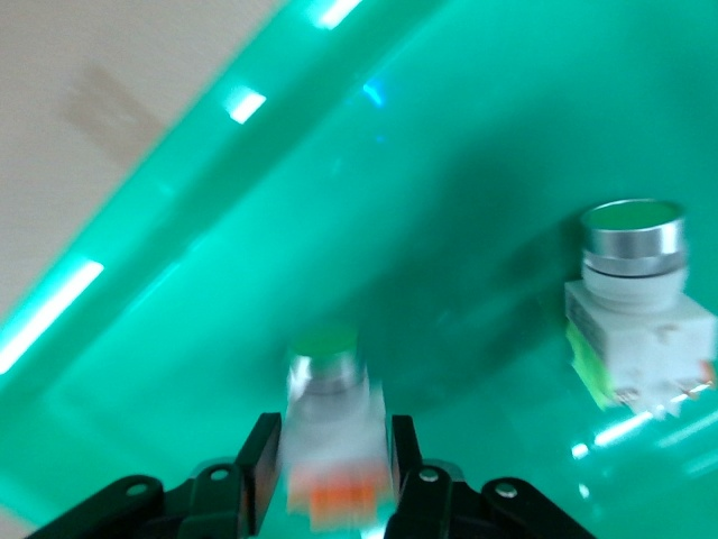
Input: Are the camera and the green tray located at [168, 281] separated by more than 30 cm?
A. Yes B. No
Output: B. No
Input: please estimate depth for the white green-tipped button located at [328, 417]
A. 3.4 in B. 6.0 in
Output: B. 6.0 in
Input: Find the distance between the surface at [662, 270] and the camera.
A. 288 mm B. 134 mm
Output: B. 134 mm
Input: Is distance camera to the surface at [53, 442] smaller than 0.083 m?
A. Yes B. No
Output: B. No
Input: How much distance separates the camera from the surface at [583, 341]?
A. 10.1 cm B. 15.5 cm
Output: B. 15.5 cm
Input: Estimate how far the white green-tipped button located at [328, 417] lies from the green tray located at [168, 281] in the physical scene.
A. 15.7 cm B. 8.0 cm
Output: B. 8.0 cm
